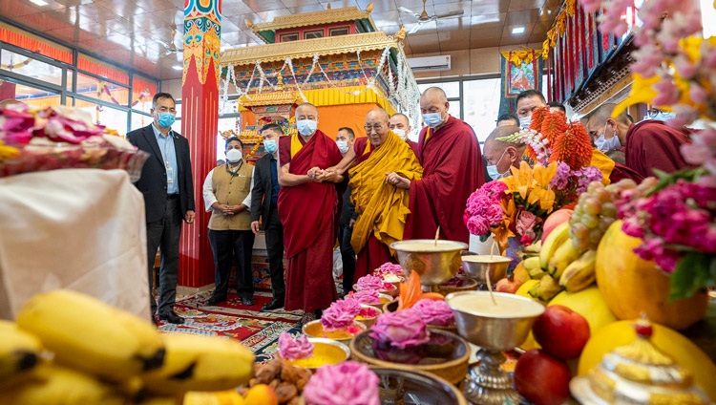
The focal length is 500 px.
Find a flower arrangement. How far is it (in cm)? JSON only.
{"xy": [534, 181], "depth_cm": 142.1}
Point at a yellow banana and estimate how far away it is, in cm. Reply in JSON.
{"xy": [92, 335], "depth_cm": 46.8}
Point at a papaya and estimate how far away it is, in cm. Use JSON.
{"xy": [641, 285], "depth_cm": 69.7}
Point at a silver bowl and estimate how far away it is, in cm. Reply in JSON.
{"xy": [492, 320], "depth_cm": 70.6}
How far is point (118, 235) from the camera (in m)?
0.702
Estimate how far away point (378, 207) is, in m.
2.686
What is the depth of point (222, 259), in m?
3.935
